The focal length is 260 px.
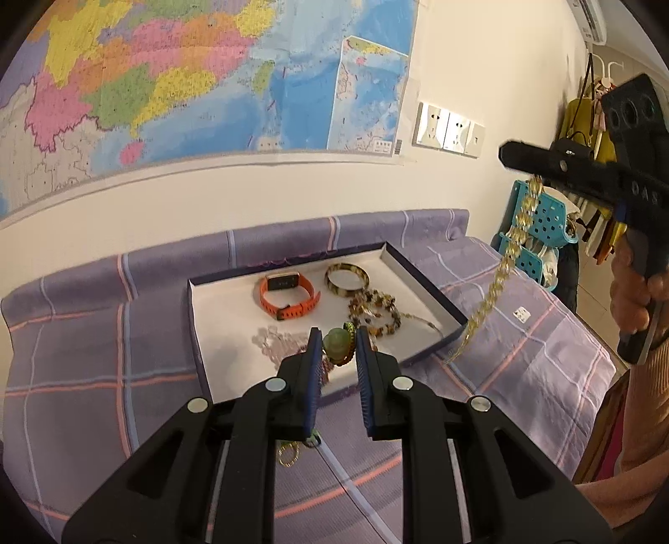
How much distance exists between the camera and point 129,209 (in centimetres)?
25.1

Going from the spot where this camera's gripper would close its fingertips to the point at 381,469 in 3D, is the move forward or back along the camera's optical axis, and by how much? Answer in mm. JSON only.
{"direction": "forward", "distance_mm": 37}

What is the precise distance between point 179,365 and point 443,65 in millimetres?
623

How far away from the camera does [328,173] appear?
0.384 meters

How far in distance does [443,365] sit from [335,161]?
326mm

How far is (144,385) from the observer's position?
0.181m

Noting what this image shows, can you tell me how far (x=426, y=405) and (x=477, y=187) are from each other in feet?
2.345

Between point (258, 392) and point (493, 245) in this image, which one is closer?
point (258, 392)

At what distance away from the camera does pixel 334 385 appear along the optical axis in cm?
23.1

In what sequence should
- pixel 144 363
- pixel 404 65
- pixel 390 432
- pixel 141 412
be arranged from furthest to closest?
pixel 404 65 > pixel 144 363 > pixel 141 412 > pixel 390 432

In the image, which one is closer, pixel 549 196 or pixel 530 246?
pixel 549 196

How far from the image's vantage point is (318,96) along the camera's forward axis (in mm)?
300

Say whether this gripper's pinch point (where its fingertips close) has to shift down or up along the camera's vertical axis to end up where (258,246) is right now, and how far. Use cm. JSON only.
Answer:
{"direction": "up", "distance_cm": 6.9}

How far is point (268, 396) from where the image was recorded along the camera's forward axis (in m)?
0.072

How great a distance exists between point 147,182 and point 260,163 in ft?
0.518

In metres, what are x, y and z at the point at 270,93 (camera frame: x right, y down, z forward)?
(-0.085, -0.227, 0.268)

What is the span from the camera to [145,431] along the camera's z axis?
14.6 centimetres

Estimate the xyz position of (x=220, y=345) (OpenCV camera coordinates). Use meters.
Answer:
(-0.121, 0.079, 0.240)

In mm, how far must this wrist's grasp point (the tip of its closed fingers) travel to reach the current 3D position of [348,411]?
126

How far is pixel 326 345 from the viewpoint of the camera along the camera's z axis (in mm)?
120

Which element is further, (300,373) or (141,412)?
(141,412)

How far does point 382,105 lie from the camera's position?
35.3 centimetres

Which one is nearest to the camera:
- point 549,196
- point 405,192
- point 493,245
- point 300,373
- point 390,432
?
point 390,432

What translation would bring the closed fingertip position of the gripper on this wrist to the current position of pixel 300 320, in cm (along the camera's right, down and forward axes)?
(-4.1, 2.3, 15.9)

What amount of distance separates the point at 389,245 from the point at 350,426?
276 millimetres

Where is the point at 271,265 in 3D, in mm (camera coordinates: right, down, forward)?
(-82, -6, 320)

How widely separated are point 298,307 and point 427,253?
0.904 feet
